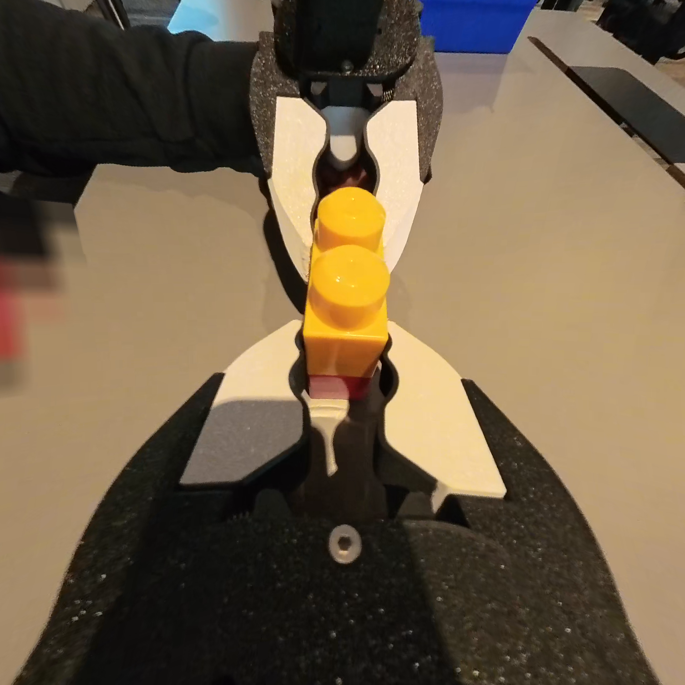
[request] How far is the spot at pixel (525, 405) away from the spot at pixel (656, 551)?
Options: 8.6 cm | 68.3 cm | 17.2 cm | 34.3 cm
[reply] 8.6 cm
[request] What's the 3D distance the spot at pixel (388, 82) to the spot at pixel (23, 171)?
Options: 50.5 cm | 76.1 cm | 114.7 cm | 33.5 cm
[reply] 33.5 cm
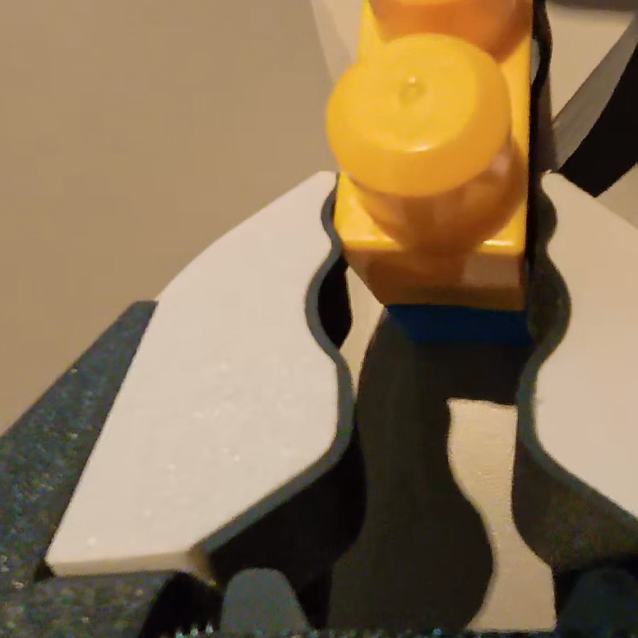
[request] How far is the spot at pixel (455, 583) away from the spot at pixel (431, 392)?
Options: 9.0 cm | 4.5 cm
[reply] 4.5 cm
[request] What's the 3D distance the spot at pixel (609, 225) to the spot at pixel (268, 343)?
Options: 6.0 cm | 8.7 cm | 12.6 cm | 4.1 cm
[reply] 6.0 cm
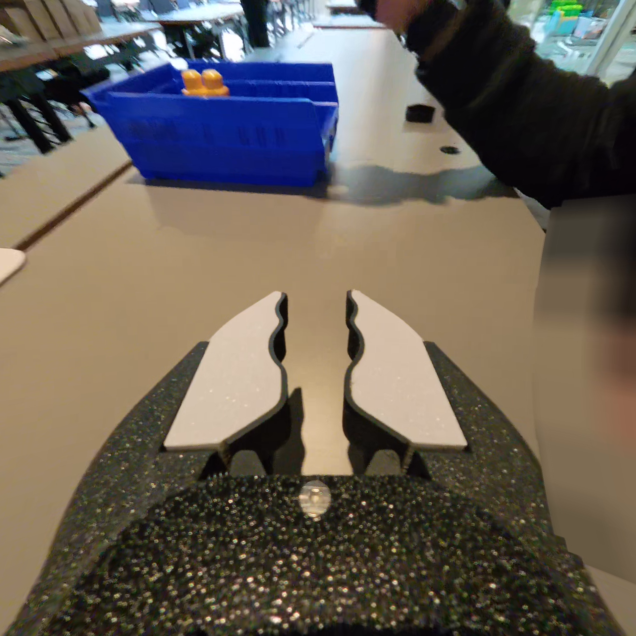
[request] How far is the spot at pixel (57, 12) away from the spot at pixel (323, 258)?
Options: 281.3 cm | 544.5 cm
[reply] 281.3 cm
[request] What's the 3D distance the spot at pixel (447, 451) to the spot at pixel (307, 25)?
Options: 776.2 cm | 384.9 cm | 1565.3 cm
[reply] 384.9 cm
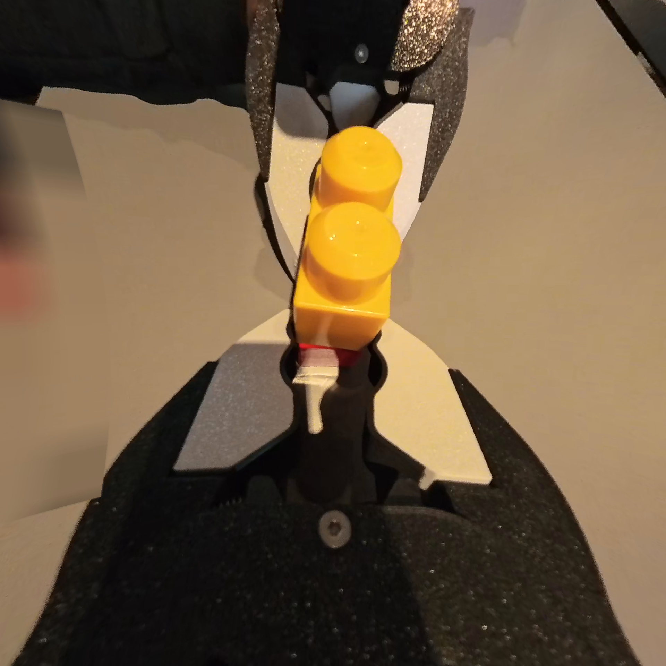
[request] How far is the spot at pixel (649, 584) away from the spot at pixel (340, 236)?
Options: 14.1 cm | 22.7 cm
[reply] 22.7 cm
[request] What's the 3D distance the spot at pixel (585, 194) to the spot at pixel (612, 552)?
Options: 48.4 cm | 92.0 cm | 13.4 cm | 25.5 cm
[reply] 25.5 cm
